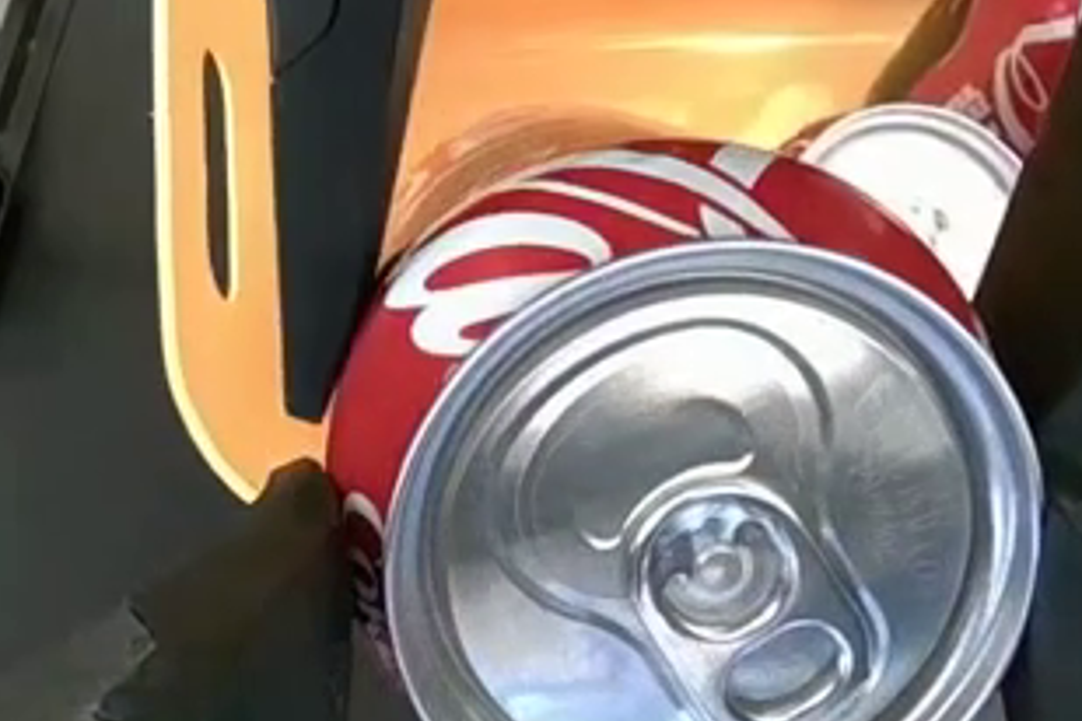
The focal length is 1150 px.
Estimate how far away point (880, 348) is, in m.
0.087
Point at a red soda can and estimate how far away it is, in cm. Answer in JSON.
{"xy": [681, 453], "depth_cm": 8.8}
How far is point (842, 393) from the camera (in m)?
0.087
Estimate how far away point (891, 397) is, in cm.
8.7
